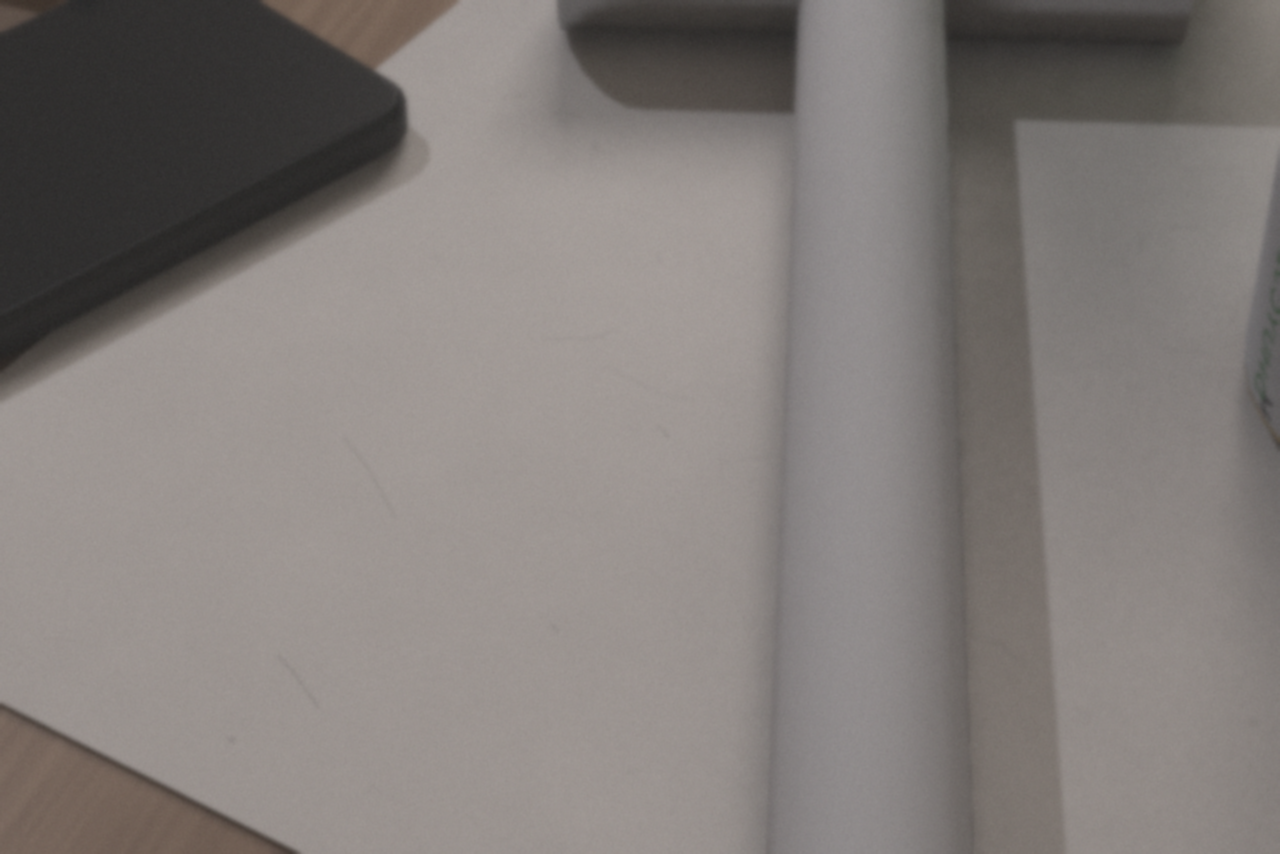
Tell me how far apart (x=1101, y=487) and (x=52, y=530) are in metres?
0.151

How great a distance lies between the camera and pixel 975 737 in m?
0.348

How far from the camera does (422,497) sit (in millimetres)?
385

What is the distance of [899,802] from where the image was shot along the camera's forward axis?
1.005ft

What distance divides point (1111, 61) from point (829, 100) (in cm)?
7.4

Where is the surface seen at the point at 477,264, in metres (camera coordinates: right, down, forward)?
(-0.026, -0.026, 0.426)

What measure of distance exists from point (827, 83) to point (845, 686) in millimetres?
134

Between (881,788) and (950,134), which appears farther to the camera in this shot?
(950,134)

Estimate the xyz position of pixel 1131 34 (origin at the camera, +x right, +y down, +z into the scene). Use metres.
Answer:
(0.086, -0.068, 0.462)

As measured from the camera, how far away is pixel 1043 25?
0.462 m

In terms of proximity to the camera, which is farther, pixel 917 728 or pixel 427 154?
pixel 427 154

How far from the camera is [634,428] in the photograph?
0.396 metres

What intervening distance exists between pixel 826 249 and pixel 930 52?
0.195 feet

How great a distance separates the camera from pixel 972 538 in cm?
37.7

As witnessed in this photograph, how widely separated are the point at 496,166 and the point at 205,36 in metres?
0.060

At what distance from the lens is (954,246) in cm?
42.9

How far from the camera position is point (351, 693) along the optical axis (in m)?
0.355

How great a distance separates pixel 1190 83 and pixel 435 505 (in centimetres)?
16.5

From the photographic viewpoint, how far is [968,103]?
0.459 meters

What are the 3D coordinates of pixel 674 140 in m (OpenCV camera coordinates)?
(0.006, -0.049, 0.452)

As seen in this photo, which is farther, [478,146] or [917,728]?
[478,146]

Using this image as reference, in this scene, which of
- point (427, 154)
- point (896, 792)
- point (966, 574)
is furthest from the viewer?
point (427, 154)

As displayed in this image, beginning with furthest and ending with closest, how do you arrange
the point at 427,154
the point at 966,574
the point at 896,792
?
the point at 427,154
the point at 966,574
the point at 896,792
